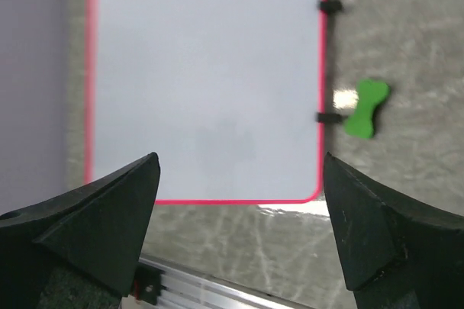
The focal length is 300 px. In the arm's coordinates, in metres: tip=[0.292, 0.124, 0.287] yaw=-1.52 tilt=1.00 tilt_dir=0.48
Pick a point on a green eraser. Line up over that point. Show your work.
Green eraser: at (374, 91)
Going straight down, the gripper lands at: (362, 138)
Gap right in the picture ≈ 0.013 m
Gap up in the picture ≈ 0.057 m
Picture right, in the arm's axes = (cos(yaw), sin(yaw)) = (cos(-1.52), sin(-1.52)) = (0.051, -0.999)
Picture up, in the arm's axes = (-sin(yaw), cos(yaw)) = (0.999, 0.051)
Move = gap right × picture right + gap up × picture up = 0.013 × (0.051, -0.999) + 0.057 × (0.999, 0.051) = (0.058, -0.010) m
New position = tip + move = (0.292, 0.124) + (0.058, -0.010) = (0.350, 0.114) m
Distance to move = √(0.058² + (-0.010)²) = 0.059 m
Already lined up (within 0.02 m)? 0.059 ≥ 0.02, so no
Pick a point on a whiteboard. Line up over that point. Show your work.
Whiteboard: at (207, 61)
Going straight down, the gripper lands at: (362, 138)
Gap right in the picture ≈ -0.203 m
Gap up in the picture ≈ 0.107 m
Picture right, in the arm's axes = (cos(yaw), sin(yaw)) = (cos(-1.52), sin(-1.52)) = (0.051, -0.999)
Picture up, in the arm's axes = (-sin(yaw), cos(yaw)) = (0.999, 0.051)
Move = gap right × picture right + gap up × picture up = -0.203 × (0.051, -0.999) + 0.107 × (0.999, 0.051) = (0.097, 0.208) m
New position = tip + move = (0.292, 0.124) + (0.097, 0.208) = (0.389, 0.332) m
Distance to move = √(0.097² + 0.208²) = 0.230 m
Already lined up (within 0.02 m)? 0.230 ≥ 0.02, so no
